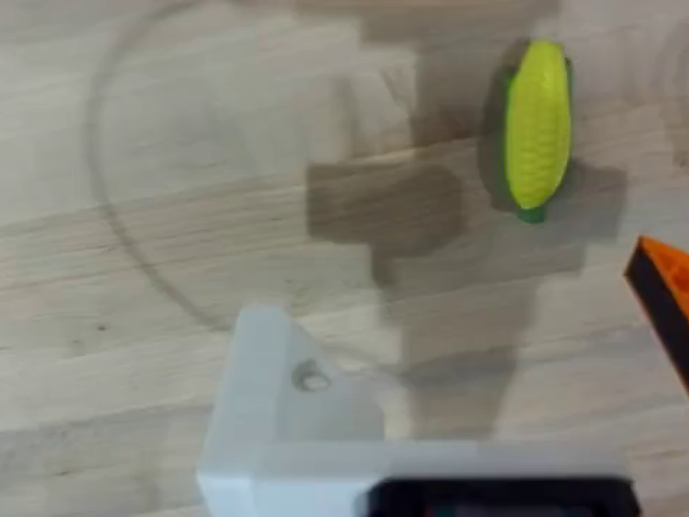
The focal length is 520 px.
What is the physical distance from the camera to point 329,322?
0.33 m

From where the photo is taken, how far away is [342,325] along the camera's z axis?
1.078ft

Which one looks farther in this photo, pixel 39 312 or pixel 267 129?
pixel 39 312

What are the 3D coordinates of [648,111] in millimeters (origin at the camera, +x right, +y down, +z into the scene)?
(175, -85, 292)

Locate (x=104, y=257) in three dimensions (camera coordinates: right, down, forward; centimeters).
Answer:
(-14.5, 0.0, 32.8)

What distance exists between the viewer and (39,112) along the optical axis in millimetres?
312

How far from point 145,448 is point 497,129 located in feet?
0.99

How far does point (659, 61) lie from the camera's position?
28.6cm

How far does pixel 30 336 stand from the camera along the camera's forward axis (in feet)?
1.12

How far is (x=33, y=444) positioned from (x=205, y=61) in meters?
0.27

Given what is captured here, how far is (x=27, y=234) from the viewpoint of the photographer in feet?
1.07

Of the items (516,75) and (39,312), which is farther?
(39,312)

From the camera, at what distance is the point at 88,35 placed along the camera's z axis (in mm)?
302

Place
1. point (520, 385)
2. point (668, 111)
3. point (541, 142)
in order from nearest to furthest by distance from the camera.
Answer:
point (541, 142) → point (668, 111) → point (520, 385)

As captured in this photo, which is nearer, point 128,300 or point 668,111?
point 668,111

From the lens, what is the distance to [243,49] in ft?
0.98

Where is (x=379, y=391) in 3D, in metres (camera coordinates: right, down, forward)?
(0.023, 0.086, 0.337)

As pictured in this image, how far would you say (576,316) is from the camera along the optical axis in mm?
320

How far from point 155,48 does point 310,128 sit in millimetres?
96

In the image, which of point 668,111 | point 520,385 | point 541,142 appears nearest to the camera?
point 541,142

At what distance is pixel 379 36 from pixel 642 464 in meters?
0.33

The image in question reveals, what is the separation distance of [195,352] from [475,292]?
180 millimetres

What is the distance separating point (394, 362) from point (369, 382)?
0.069 feet
